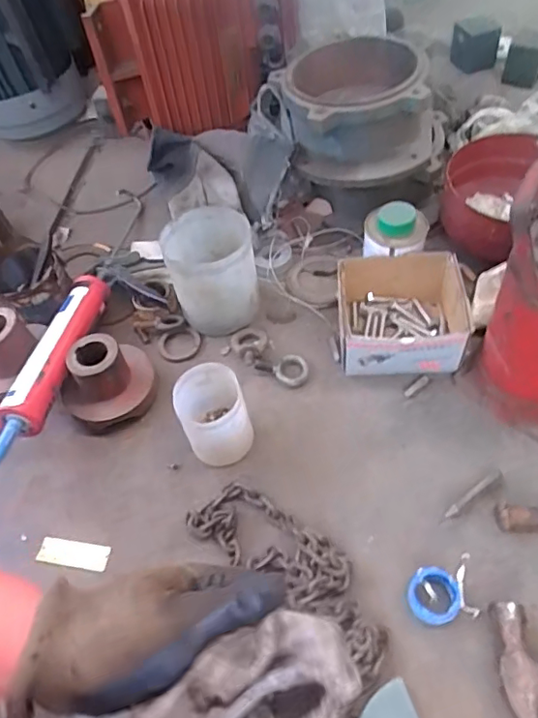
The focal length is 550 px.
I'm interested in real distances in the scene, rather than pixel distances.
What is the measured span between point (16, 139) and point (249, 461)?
0.928 metres

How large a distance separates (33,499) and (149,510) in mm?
144

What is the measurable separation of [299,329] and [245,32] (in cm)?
45.2

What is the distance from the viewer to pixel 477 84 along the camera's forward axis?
1.148 meters

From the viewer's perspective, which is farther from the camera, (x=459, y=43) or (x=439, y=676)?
(x=459, y=43)

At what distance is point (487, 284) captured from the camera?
2.429 ft

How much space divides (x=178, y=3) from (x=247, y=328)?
458 millimetres

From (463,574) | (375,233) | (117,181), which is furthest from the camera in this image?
(117,181)

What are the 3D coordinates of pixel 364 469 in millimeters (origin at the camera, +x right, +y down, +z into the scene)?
(109, 127, 633)

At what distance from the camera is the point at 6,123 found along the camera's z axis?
1.152 metres

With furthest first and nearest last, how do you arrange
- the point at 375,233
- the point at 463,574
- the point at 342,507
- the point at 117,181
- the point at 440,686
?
the point at 117,181
the point at 375,233
the point at 342,507
the point at 463,574
the point at 440,686

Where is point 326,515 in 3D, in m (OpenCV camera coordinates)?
(0.063, 0.172, 0.606)

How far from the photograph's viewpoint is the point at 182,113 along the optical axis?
981mm

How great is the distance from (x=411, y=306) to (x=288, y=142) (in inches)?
12.04

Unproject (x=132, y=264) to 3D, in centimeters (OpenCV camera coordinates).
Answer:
(-21.3, -14.6, 85.6)

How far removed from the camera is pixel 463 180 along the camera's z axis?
0.860 meters

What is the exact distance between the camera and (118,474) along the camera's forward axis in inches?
26.52

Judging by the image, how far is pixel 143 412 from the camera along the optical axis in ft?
2.309

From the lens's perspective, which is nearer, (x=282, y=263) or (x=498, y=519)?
(x=498, y=519)

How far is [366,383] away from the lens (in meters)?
0.709

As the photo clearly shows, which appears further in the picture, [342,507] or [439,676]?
[342,507]

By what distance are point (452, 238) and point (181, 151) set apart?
436 mm

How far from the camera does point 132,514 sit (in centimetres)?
63.4
